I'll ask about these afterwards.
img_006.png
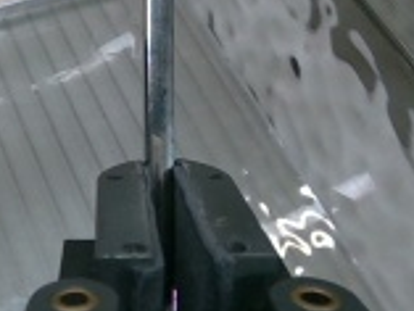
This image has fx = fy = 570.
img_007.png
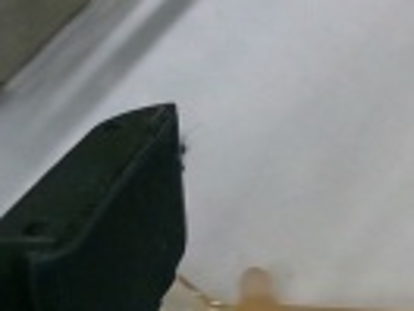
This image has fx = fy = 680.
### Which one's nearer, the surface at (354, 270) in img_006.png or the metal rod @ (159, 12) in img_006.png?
The metal rod @ (159, 12) in img_006.png.

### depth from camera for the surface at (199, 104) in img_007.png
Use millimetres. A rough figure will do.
It's about 210 mm away.

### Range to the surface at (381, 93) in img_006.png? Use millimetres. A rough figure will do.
Its depth is about 172 mm.

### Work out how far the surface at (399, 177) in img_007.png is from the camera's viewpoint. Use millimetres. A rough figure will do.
It's roughly 196 mm from the lens.

